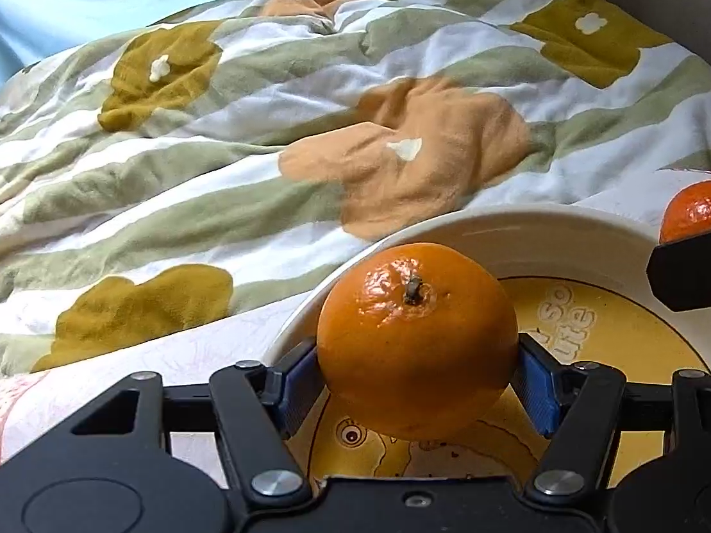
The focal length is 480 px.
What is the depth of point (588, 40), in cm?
62.2
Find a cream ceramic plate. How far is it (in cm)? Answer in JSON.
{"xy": [570, 267], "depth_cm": 19.1}
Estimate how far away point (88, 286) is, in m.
0.47
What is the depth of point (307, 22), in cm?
67.8
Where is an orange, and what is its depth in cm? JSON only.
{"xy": [417, 340], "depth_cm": 11.6}
